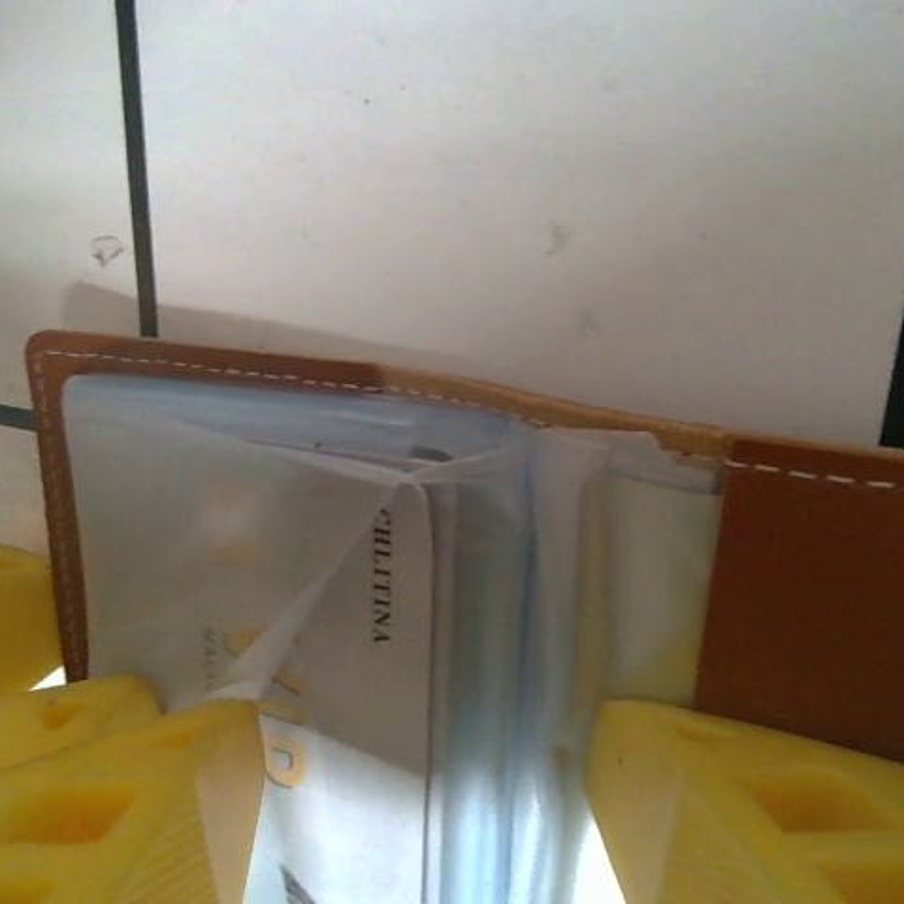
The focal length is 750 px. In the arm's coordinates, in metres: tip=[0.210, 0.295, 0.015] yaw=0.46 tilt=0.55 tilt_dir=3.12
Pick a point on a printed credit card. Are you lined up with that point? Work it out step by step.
Printed credit card: pixel (373, 641)
Going straight down, the gripper lands at: (435, 734)
Offset right in the picture: about -0.006 m
Offset up in the picture: about 0.013 m
Picture right, in the arm's axes = (cos(yaw), sin(yaw)) = (cos(0.46), sin(0.46)) = (0.896, 0.444)
Picture up, in the arm's axes = (-sin(yaw), cos(yaw)) = (-0.444, 0.896)
Move = offset right * picture right + offset up * picture up = -0.006 * (0.896, 0.444) + 0.013 * (-0.444, 0.896) = (-0.011, 0.009) m
Target = tip + move = (0.210, 0.295) + (-0.011, 0.009) = (0.199, 0.304) m
Distance to move = sqrt((-0.011)^2 + 0.009^2) = 0.014 m
Lined up (within 0.02 m)? 0.014 < 0.02, so yes
